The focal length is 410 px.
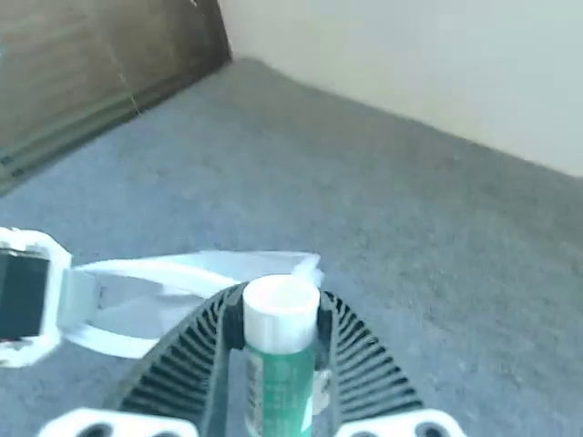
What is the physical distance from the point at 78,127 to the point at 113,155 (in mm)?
109

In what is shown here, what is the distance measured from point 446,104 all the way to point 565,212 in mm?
177

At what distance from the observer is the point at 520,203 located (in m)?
0.412

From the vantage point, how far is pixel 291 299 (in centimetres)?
11.2

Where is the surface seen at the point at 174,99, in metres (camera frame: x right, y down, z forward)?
(-0.205, -0.191, 0.659)

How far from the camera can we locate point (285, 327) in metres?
0.107

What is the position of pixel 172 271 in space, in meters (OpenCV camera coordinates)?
(-0.060, 0.024, 0.189)

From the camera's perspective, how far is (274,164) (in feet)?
1.678

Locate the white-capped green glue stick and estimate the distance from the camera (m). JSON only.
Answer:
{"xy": [276, 372], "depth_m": 0.112}

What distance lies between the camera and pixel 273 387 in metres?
0.114

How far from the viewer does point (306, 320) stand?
10.9 cm

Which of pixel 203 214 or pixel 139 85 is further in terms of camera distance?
pixel 139 85

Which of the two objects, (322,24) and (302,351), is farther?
(322,24)

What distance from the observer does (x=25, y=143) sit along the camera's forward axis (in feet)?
1.941

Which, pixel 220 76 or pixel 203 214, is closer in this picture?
pixel 203 214

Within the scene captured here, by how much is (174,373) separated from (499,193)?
413 millimetres

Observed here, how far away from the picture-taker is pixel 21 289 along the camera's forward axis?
146 millimetres

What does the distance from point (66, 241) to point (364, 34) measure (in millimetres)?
427
